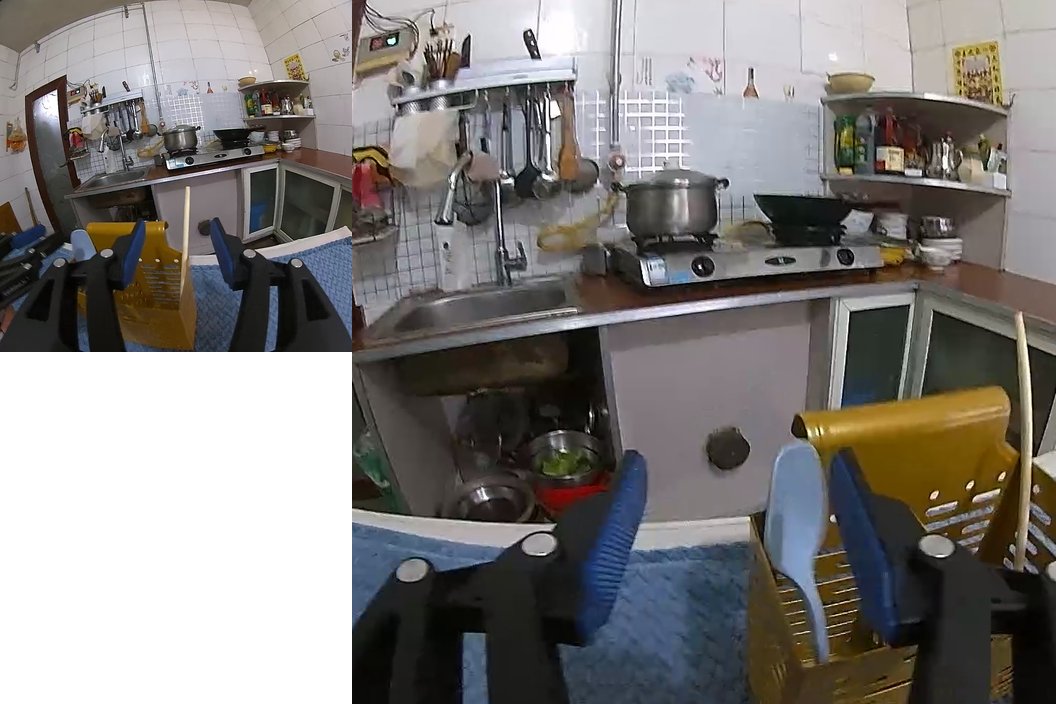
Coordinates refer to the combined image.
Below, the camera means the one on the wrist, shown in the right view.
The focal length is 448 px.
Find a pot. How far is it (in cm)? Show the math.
Position in the image: (673, 206)
Endpoints: (626, 211), (718, 201)
Apparent size = sqrt((718 - 626)^2 + (211 - 201)^2) = 93 px
Physical size: about 23.7 cm
Distance from the camera = focal length * physical size / apparent size = 448 * 23.7 / 93 = 114.2 cm
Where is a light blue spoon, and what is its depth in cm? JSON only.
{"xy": [799, 530], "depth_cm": 15.1}
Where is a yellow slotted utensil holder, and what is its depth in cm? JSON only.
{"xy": [844, 703], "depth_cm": 11.3}
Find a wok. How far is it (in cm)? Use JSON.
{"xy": [802, 208], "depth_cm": 121.9}
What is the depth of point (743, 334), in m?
1.094
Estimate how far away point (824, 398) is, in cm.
123.3
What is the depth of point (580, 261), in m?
1.334
